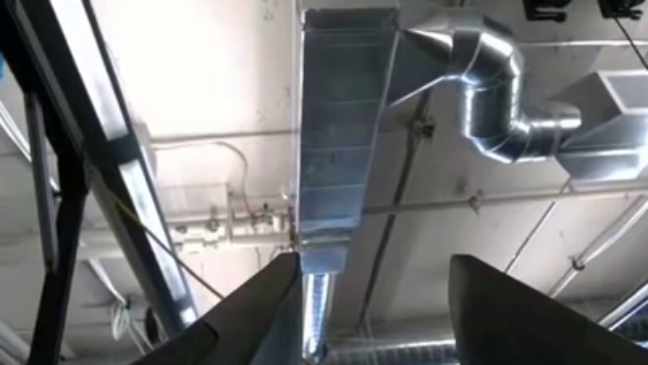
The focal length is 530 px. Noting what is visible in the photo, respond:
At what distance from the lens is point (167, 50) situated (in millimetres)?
1638

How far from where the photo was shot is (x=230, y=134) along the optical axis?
6.427 ft

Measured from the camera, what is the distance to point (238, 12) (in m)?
1.569

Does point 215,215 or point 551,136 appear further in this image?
point 215,215

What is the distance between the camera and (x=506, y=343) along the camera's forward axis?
78 mm

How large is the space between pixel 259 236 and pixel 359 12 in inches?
51.71

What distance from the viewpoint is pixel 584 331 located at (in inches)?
2.74

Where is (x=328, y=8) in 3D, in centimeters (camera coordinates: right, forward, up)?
(1.3, 134.0, 44.3)

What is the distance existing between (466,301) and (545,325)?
0.071 feet

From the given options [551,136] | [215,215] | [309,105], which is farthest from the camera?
[215,215]

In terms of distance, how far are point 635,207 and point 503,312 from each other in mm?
3399

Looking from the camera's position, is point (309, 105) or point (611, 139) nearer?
point (309, 105)

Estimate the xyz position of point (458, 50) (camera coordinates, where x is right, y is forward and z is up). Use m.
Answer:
(0.389, 1.518, 0.382)

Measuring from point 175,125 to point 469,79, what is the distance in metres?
1.021

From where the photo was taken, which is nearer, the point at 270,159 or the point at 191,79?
the point at 191,79

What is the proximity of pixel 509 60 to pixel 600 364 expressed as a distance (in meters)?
1.654

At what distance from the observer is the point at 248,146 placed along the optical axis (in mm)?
2017

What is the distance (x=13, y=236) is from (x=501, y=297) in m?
2.836

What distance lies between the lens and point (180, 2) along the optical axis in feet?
4.984

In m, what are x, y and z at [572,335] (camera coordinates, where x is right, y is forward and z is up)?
(0.034, 0.070, -0.021)

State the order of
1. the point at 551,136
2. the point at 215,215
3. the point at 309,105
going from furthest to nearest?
1. the point at 215,215
2. the point at 551,136
3. the point at 309,105

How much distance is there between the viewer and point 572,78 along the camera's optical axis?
198.9 centimetres

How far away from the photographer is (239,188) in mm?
2203
